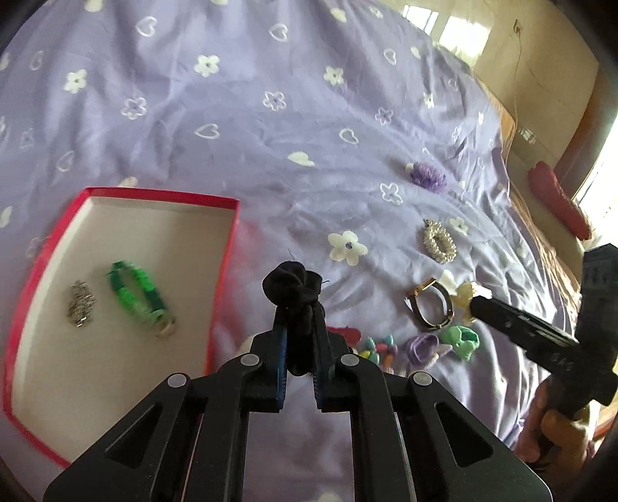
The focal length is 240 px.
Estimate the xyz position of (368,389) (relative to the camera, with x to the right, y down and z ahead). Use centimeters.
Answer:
(2.2, 4.2, 6.3)

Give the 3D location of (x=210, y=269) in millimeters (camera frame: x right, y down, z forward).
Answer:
(-80, 14, 207)

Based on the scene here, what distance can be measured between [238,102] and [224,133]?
0.283ft

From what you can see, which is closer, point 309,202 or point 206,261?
point 206,261

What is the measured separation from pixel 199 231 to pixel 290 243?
94 millimetres

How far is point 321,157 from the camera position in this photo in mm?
333

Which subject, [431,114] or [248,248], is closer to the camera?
[248,248]

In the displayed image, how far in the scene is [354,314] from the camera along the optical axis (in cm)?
21.0

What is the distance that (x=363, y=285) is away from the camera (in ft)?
0.755

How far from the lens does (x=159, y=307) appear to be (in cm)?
16.7

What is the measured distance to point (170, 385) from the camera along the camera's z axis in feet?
0.199

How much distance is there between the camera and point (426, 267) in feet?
0.856

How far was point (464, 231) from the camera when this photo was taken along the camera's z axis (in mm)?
333

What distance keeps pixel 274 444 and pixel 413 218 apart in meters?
0.317

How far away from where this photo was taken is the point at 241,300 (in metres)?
0.198

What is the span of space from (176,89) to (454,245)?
0.491 metres

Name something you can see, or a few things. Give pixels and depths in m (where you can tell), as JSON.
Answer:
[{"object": "gold-and-black bangle", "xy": [431, 307]}, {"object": "green bracelet", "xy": [139, 297]}, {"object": "black scrunchie", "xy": [292, 288], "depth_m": 0.115}, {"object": "purple floral bedspread", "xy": [270, 155], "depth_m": 0.305}, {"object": "mint green clip", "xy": [462, 340], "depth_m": 0.208}, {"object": "silver chain", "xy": [80, 305]}]

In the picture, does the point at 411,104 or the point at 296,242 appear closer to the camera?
the point at 296,242
